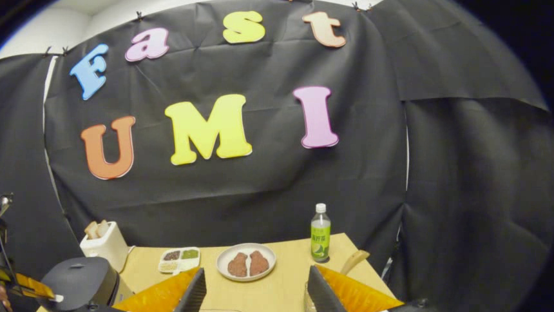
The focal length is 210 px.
Point (420, 122) lies at roughly 32 inches from the camera.
distance from point (420, 122) to point (221, 232) is roughly 45 inches
The camera sees point (415, 136) at a depth of 34 inches.
In this image, the depth of point (221, 232) is roughly 34 inches.
Seen from the camera, of point (375, 202) and point (207, 303) the further one is point (375, 202).
The distance of point (207, 303) from point (375, 202) is about 35 inches.
Point (279, 61) appears at a camera distance of 35 inches.
The image puts point (187, 131) at a depth of 33 inches.
